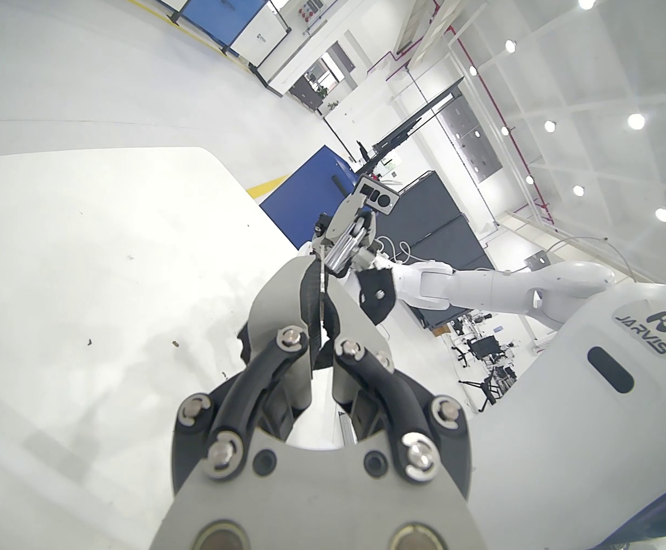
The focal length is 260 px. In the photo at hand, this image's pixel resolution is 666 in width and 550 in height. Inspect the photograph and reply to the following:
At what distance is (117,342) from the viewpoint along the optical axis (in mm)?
268

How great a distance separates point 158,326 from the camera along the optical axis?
319 millimetres

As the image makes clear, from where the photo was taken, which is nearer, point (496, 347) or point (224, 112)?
point (224, 112)

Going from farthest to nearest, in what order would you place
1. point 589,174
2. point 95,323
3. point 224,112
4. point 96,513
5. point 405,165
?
1. point 405,165
2. point 589,174
3. point 224,112
4. point 95,323
5. point 96,513

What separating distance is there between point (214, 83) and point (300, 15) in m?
2.856

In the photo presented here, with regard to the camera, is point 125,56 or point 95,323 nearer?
point 95,323

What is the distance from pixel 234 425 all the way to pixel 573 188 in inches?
279.23

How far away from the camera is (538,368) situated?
1.283ft

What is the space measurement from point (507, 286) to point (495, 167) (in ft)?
23.532

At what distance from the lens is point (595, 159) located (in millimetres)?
4154

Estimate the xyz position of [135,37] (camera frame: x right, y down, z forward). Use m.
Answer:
(-1.691, -2.036, 1.995)

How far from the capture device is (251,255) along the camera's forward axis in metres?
0.588

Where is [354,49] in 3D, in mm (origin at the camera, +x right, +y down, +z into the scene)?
(510, -5187, 5865)

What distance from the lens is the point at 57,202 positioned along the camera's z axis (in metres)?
0.290

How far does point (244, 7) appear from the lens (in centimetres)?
359.2

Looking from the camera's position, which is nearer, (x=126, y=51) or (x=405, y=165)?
(x=126, y=51)

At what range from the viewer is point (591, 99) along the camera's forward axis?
356.2cm

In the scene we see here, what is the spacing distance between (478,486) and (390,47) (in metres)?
7.809

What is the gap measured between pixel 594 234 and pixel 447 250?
3795mm

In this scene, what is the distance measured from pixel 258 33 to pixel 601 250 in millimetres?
7648

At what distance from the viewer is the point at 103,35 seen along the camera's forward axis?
1635 mm

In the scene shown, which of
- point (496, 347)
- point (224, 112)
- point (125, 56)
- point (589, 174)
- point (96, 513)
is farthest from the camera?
point (496, 347)

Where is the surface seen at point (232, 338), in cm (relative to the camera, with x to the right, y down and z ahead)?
(-16.2, 10.2, 40.9)
